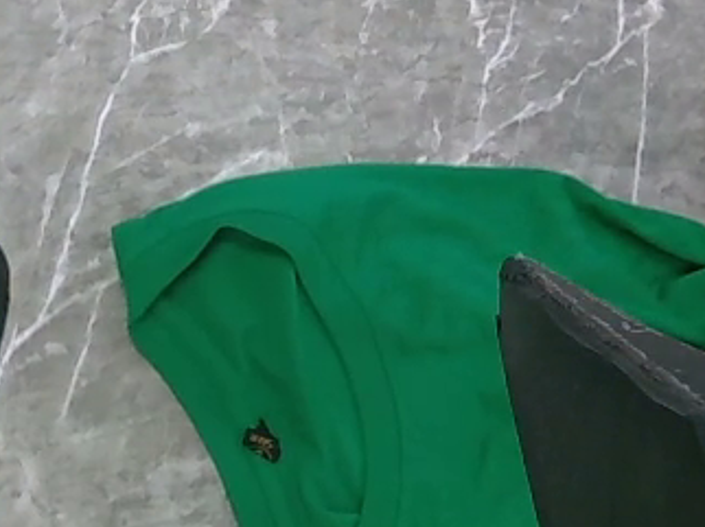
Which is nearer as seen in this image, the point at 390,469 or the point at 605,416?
the point at 605,416

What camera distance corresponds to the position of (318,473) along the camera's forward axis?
0.377 m

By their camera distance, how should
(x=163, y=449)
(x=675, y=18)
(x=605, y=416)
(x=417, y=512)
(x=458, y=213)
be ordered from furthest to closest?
(x=675, y=18) → (x=458, y=213) → (x=417, y=512) → (x=163, y=449) → (x=605, y=416)

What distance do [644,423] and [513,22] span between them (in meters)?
0.446

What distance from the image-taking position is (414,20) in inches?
18.79

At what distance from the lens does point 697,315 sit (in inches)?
18.13

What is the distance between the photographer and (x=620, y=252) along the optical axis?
1.561ft

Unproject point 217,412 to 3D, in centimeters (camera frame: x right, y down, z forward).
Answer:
(-5.8, 6.3, 37.2)

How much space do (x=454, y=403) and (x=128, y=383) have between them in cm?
14.6

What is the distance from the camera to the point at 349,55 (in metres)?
0.453

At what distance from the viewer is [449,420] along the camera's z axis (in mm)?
401

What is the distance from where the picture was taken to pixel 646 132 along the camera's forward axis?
524 mm

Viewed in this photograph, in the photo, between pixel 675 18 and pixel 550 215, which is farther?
pixel 675 18

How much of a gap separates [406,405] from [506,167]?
5.89 inches

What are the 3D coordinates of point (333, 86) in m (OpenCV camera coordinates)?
(-0.010, -0.093, 0.445)

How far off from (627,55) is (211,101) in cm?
27.3

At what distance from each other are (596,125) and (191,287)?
10.58 inches

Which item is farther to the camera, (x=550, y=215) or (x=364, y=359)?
(x=550, y=215)

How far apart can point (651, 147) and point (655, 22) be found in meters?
0.093

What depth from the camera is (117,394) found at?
363mm

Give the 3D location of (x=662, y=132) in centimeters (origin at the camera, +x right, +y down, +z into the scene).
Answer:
(18.7, -8.0, 52.9)

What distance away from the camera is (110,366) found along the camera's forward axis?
364 mm

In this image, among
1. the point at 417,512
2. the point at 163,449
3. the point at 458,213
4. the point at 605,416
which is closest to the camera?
the point at 605,416
